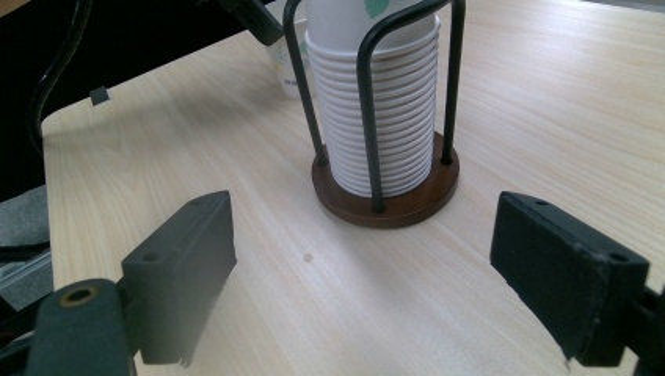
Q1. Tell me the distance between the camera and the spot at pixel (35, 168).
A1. 116.5 centimeters

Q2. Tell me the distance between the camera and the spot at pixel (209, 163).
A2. 30.4 centimeters

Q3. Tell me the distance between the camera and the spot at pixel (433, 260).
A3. 20.3 centimeters

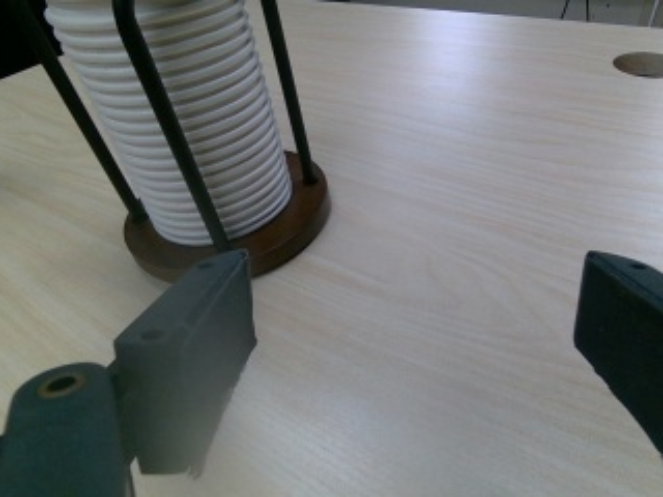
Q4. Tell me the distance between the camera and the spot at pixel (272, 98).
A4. 36.0 centimeters

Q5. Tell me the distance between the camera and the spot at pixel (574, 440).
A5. 13.8 centimeters

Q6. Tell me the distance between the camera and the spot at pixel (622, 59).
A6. 33.1 centimeters

